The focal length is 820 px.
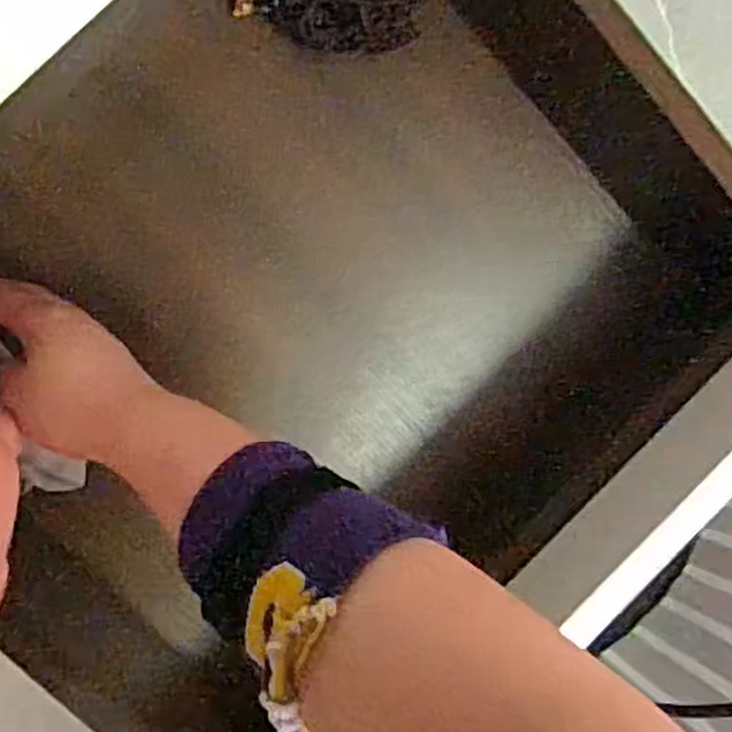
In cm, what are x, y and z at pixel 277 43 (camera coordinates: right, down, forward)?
(-5.4, -19.8, 49.1)

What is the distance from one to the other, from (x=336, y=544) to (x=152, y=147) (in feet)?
1.002

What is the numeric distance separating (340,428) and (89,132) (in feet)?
0.801

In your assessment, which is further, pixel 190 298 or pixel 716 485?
pixel 190 298

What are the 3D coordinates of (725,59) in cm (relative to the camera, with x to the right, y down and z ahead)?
(61.5, -53.0, 143.7)

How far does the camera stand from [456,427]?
22.26 inches

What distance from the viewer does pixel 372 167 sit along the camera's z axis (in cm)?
52.5

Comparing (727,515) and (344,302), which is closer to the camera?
(344,302)

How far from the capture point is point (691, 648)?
0.885 metres

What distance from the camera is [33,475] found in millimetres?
485

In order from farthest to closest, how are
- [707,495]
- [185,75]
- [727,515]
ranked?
[727,515], [185,75], [707,495]

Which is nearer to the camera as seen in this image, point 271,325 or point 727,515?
point 271,325

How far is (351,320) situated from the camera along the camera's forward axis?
1.784 feet

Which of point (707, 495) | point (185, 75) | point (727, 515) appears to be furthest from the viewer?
point (727, 515)

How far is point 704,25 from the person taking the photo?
142.3cm

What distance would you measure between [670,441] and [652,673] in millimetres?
514

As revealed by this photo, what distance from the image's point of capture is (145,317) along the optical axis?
0.512m

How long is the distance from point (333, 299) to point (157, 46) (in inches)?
7.49

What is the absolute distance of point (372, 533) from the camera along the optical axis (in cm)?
29.7

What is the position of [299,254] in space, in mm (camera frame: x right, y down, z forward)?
(-44, -72, 527)

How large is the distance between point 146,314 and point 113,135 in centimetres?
11.2

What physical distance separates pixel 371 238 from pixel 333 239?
2.6 centimetres

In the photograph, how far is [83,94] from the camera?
0.471 meters
